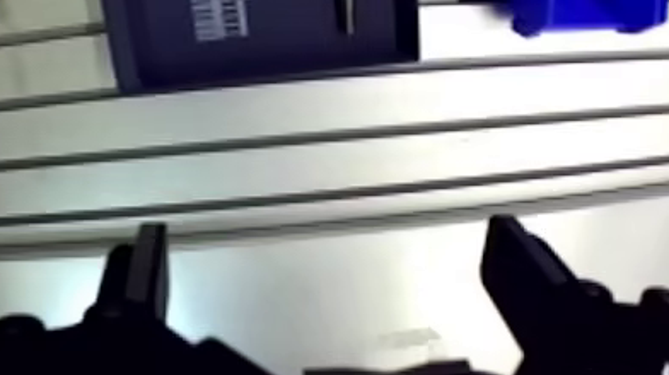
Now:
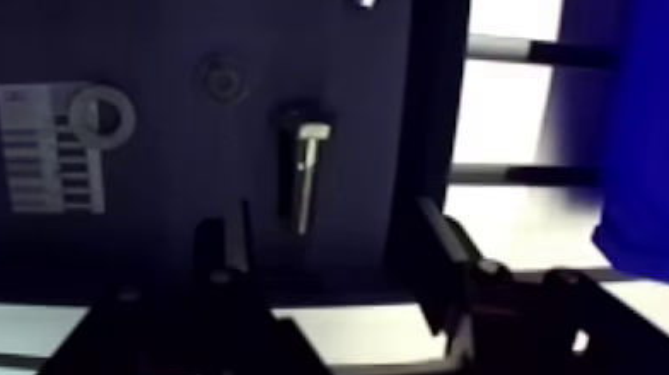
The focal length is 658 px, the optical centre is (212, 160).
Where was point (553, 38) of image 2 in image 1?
out of view
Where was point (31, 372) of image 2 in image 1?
[202, 155]
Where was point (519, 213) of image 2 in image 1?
[470, 20]
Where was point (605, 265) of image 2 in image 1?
[531, 53]
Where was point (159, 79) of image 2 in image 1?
out of view
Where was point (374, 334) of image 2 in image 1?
[401, 103]
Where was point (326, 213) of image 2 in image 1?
[362, 24]
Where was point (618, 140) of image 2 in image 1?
out of view
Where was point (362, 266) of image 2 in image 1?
[385, 54]
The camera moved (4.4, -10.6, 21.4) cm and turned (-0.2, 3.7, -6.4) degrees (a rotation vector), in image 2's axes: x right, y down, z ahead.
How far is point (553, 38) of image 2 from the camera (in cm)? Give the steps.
In image 1: out of view, so can't triangulate
Estimated depth: about 21.3 cm
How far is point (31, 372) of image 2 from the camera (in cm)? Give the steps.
In image 1: (202, 155)
Lens distortion: too large to triangulate
Estimated depth: about 28.2 cm
